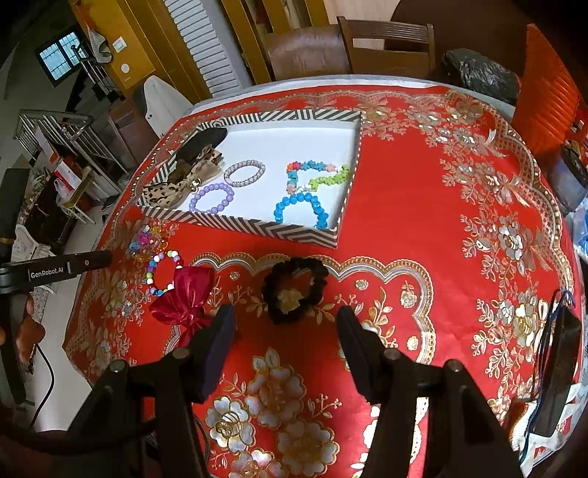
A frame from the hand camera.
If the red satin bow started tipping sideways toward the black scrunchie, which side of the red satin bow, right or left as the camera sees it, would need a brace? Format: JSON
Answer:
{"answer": "right"}
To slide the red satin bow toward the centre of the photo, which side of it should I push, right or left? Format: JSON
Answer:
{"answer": "left"}
